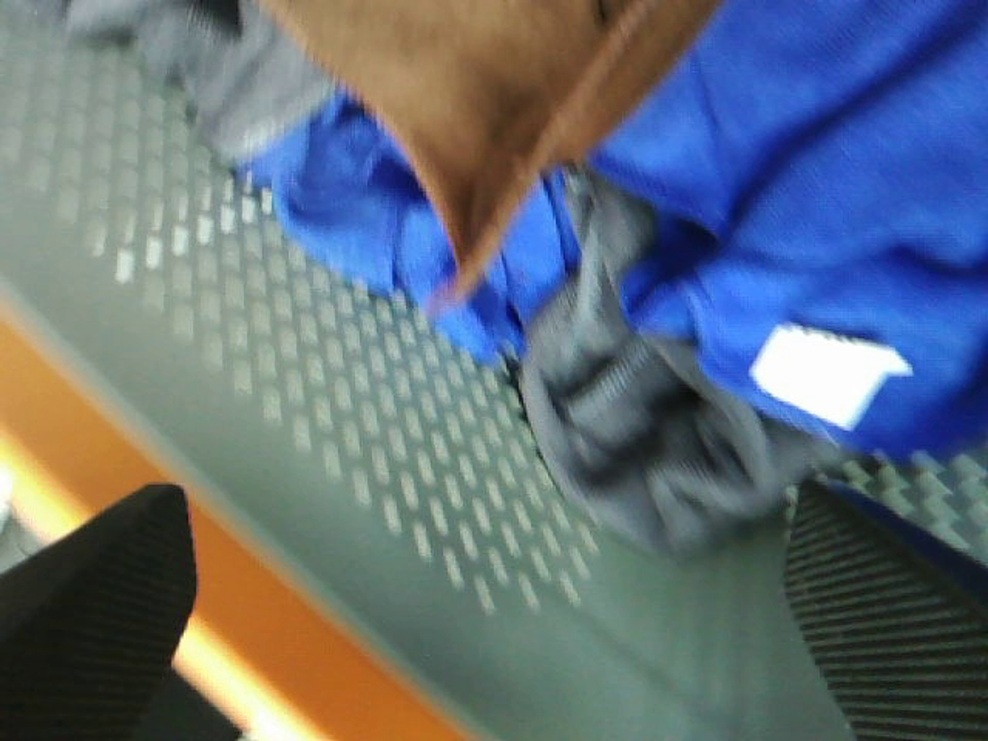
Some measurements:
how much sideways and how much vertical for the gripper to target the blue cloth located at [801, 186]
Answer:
Right: 82 millimetres / up: 39 millimetres
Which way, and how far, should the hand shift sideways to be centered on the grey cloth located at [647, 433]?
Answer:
Right: 52 millimetres
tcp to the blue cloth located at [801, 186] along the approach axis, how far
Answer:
97 millimetres
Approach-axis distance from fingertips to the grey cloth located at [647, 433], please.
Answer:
114 millimetres
